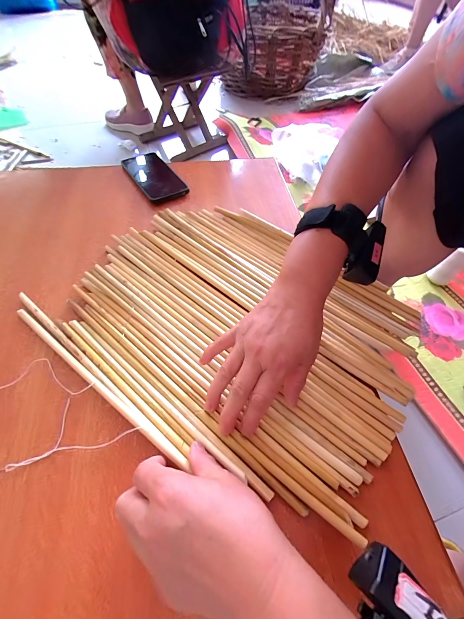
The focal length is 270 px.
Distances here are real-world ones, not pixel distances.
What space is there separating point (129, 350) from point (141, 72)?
949mm

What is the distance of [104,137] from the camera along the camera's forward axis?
1.10 m

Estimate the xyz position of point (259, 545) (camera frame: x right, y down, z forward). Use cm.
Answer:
(1.7, 14.2, 16.3)

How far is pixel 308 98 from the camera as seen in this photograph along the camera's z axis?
1272mm

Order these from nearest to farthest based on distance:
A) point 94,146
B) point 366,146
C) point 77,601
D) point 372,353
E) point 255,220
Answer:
point 77,601 → point 366,146 → point 372,353 → point 255,220 → point 94,146

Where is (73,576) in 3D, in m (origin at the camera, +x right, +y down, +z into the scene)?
(-0.131, 0.220, 0.224)

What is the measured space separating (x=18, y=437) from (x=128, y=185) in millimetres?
446

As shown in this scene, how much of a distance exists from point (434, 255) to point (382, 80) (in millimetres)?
1709

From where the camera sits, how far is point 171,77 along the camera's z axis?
2.578 feet

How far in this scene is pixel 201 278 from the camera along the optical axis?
392 mm

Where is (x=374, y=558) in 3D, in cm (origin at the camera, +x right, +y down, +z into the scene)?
(9.4, 16.5, 18.0)

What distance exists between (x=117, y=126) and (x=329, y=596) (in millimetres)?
1418

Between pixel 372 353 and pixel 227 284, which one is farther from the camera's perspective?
pixel 227 284

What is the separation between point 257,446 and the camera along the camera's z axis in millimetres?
270

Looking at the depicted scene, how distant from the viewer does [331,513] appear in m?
0.23

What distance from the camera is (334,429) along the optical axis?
11.03 inches

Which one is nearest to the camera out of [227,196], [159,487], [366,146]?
[159,487]

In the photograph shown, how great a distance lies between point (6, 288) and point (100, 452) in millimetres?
275

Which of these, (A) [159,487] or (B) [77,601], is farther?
(B) [77,601]

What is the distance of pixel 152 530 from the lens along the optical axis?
17.7cm

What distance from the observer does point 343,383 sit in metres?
0.31

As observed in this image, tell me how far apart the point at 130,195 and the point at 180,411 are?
412 mm
